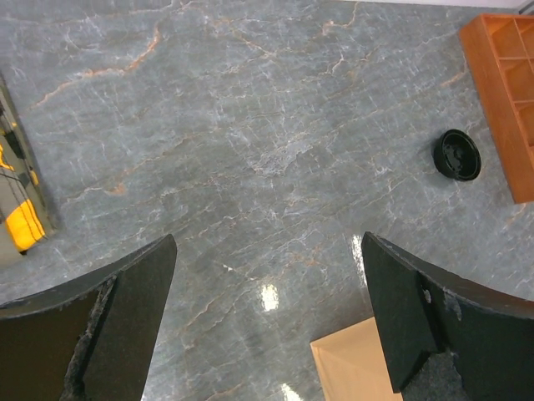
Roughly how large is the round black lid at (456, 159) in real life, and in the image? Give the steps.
True size ≈ 8.8 cm
Edge pixels: (456, 129), (456, 180)
Size in pixels = 180 − 129 = 51 px
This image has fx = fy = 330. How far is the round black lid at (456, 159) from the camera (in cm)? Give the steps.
Distance from the camera = focal length × true size / size in pixels = 330 × 8.8 / 51 = 56.9 cm
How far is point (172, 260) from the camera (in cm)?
14.6
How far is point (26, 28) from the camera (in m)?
0.38
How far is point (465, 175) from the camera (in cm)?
54.0
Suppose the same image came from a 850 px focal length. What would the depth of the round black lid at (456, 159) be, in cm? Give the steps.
Distance from the camera = focal length × true size / size in pixels = 850 × 8.8 / 51 = 146.7 cm
